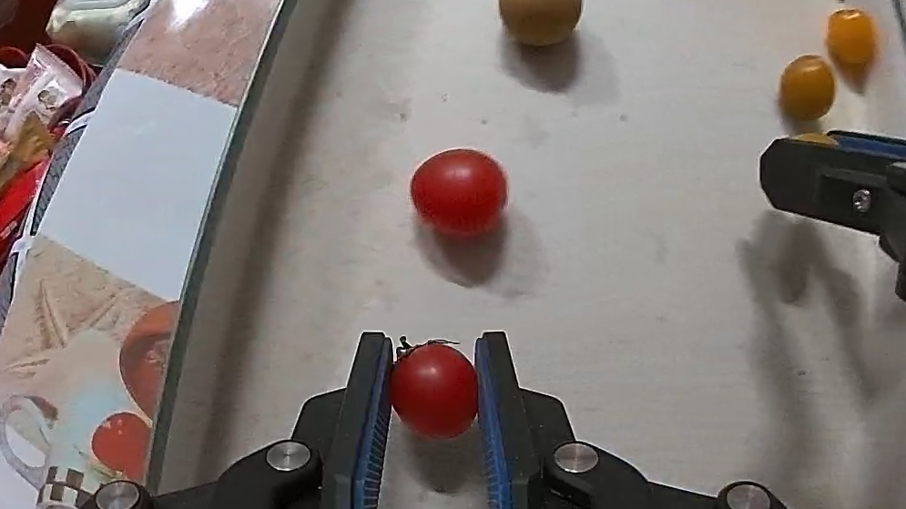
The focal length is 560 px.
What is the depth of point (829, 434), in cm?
13.8
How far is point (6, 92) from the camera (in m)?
0.322
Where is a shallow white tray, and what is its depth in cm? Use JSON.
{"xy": [709, 337], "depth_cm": 14.6}
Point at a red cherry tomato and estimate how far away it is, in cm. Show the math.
Position in the image: (456, 188)
Edge pixels: (411, 193), (506, 193)
Size in pixels = 506 - 411 = 95 px
Actual size ≈ 2.4 cm
Distance from the camera = focal length * actual size / size in pixels = 560 * 2.4 / 95 = 14.1 cm
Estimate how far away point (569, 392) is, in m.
0.140
